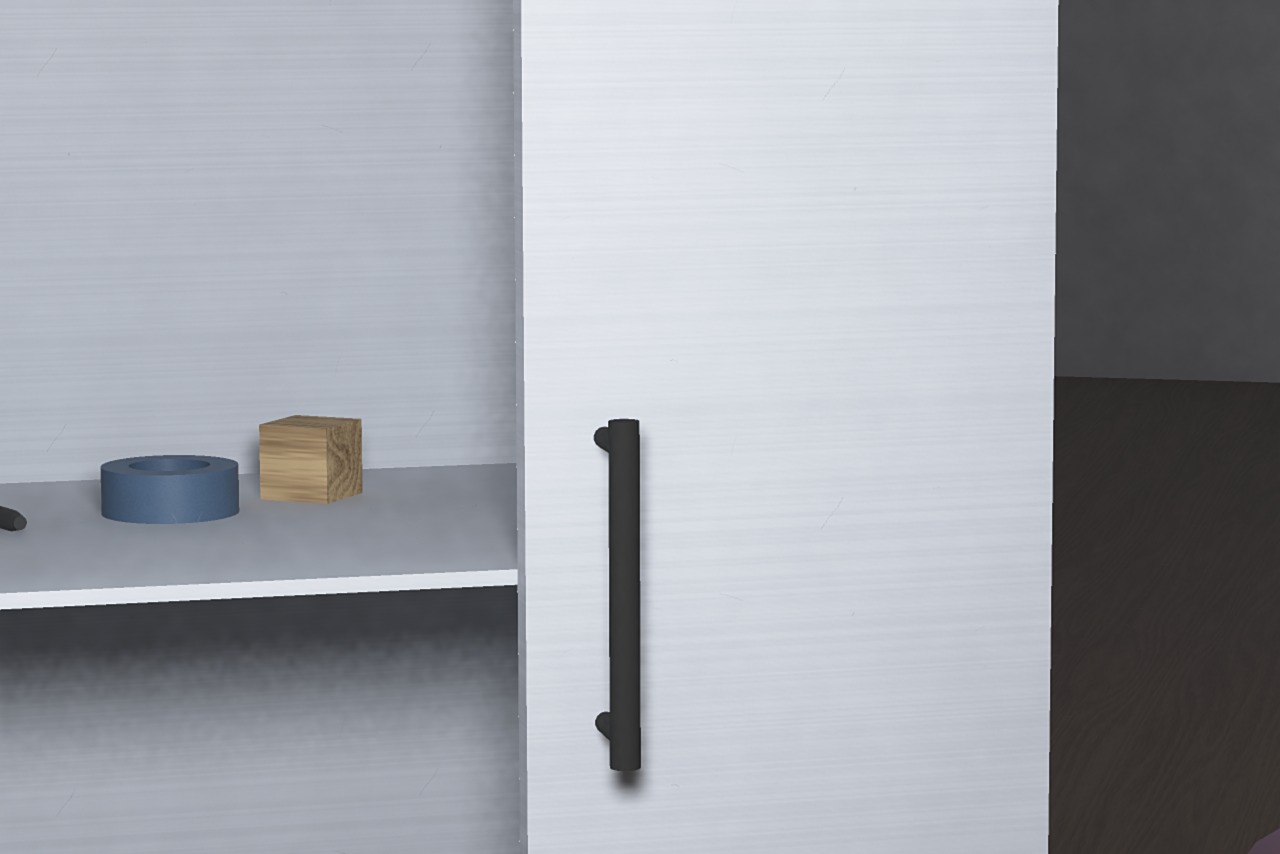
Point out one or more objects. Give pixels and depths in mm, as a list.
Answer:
- block [310, 459]: 1513 mm

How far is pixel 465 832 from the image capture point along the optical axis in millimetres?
1636

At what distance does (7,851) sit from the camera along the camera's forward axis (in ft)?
5.215

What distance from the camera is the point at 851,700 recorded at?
138.7cm

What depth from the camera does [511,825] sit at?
1641mm

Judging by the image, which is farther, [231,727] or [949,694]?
[231,727]

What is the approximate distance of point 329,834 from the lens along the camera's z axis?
5.321ft

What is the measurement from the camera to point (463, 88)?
1592 mm

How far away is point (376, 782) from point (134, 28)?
337 mm

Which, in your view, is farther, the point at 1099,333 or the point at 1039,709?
the point at 1099,333

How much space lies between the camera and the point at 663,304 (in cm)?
134.9

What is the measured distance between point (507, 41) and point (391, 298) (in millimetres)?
119

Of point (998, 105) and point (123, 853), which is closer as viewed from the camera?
point (998, 105)

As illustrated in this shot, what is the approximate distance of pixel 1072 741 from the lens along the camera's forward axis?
244.6 centimetres

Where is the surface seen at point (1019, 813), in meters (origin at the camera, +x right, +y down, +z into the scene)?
(0.141, 0.144, 1.409)

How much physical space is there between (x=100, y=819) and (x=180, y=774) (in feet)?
0.126

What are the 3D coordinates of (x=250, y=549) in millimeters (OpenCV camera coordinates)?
(-145, 46, 1408)

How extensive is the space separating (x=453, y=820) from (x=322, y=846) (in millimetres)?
58
